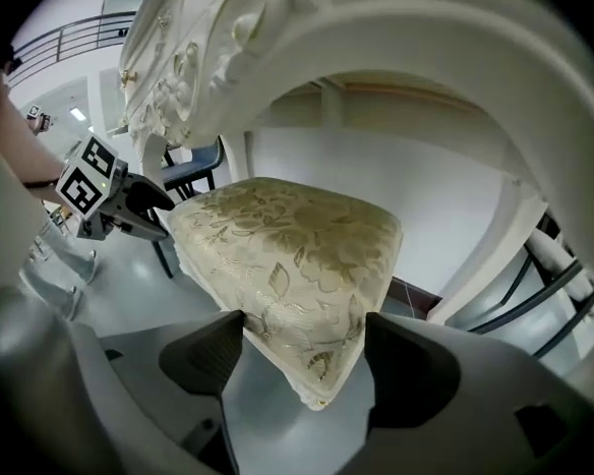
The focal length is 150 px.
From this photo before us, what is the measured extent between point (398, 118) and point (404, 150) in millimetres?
97

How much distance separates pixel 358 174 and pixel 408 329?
1.751 ft

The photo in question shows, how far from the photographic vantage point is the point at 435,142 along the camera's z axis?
302 mm

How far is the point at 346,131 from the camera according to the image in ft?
1.43

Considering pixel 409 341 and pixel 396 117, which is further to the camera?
pixel 396 117

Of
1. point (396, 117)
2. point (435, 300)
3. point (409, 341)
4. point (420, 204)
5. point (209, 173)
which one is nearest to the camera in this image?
point (409, 341)

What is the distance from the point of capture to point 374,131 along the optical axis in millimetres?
390

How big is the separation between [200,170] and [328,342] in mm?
858

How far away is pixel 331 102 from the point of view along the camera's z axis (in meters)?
0.41

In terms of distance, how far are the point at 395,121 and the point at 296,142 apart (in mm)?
362

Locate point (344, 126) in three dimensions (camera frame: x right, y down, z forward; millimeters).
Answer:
(153, -369, 431)

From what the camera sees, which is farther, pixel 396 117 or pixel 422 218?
pixel 422 218

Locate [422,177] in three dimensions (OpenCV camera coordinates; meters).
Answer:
(0.382, -0.184, 0.369)

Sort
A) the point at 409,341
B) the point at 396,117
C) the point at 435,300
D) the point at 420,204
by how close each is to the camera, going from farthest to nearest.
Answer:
the point at 435,300 > the point at 420,204 > the point at 396,117 > the point at 409,341

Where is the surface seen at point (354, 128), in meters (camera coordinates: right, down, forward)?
(0.183, -0.355, 0.419)

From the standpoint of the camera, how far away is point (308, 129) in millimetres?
500

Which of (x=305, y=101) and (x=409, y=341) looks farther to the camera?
(x=305, y=101)

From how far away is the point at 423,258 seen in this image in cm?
47.9

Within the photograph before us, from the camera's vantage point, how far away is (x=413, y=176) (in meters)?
0.39

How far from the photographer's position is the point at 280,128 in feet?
1.82

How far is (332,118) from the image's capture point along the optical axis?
43.7cm

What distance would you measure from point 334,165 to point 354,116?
0.594 feet

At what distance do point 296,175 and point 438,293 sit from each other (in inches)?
31.51
